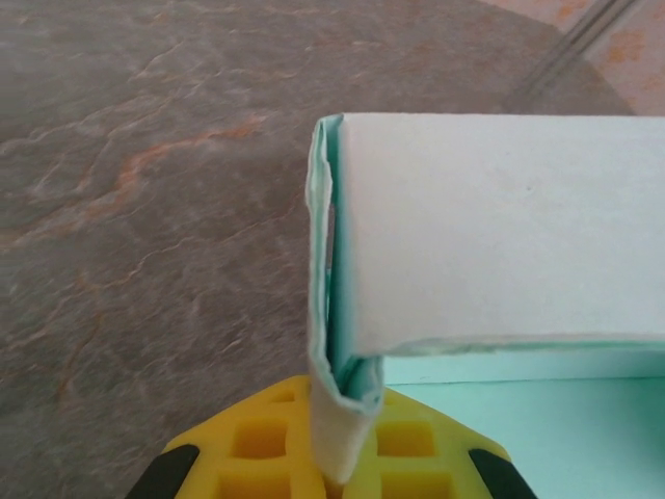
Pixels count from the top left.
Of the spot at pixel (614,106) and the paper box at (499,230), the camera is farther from the spot at pixel (614,106).
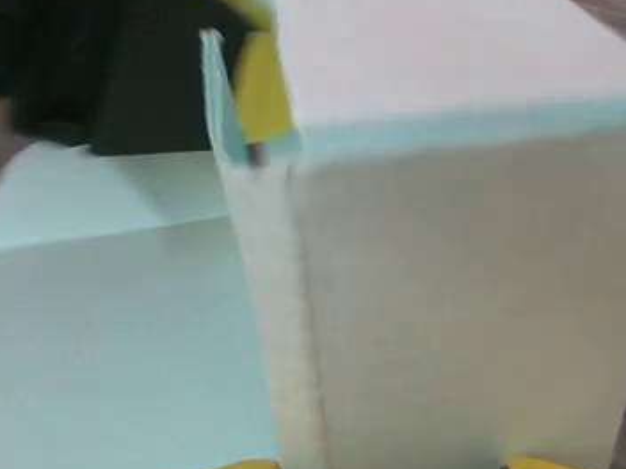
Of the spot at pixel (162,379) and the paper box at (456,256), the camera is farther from the spot at pixel (162,379).
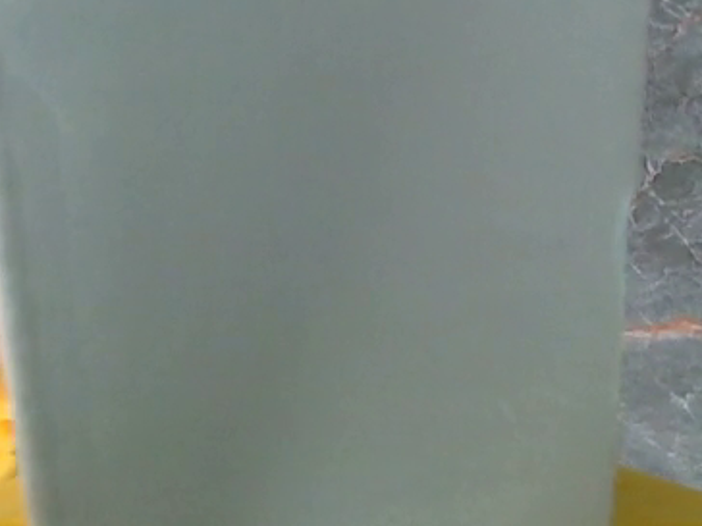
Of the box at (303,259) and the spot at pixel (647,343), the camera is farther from the spot at pixel (647,343).
